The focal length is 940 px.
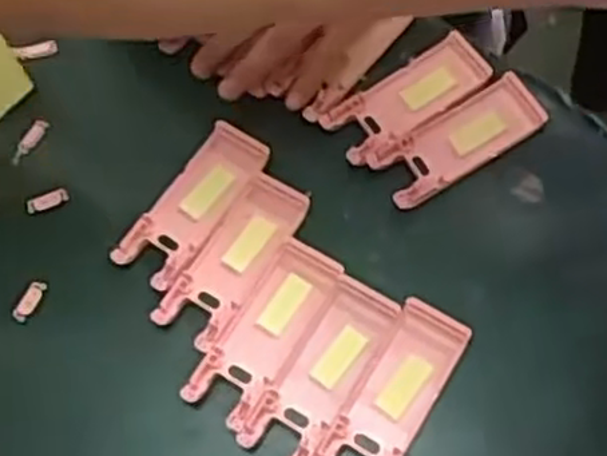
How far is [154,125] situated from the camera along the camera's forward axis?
580 millimetres

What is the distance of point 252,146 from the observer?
1.856 feet

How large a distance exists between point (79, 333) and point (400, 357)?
0.178 meters

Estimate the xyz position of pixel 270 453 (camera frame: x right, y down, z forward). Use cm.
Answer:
(-1.7, 11.7, 49.9)

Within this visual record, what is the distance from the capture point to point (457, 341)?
0.513 meters

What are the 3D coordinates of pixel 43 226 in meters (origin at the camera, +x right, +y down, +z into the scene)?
(-0.154, -0.001, 0.565)

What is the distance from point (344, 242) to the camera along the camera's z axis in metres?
0.537

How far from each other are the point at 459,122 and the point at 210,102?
0.153 m

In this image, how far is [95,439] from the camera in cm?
50.5

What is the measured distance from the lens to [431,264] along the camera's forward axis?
53.8cm

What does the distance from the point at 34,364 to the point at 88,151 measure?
13.3cm

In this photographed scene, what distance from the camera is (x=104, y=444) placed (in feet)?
1.653

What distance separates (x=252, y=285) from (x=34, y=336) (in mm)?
124

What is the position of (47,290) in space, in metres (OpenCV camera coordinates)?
(-0.146, 0.035, 0.547)

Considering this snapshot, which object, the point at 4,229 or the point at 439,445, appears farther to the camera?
the point at 4,229

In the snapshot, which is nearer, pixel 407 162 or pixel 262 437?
pixel 262 437

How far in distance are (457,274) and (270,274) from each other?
0.349ft

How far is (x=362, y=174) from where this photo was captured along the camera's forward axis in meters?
0.555

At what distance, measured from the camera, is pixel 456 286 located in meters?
0.533

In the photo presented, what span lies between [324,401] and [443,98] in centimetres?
19.7

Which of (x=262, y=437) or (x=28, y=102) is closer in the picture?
(x=262, y=437)
